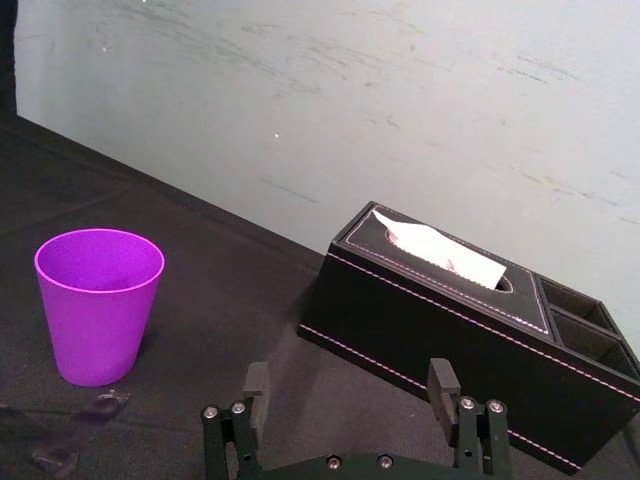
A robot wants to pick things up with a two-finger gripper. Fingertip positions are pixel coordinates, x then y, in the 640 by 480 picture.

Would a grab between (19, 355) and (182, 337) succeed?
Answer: No

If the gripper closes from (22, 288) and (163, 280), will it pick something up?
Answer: Yes

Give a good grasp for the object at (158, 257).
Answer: [[11, 300], [177, 298]]

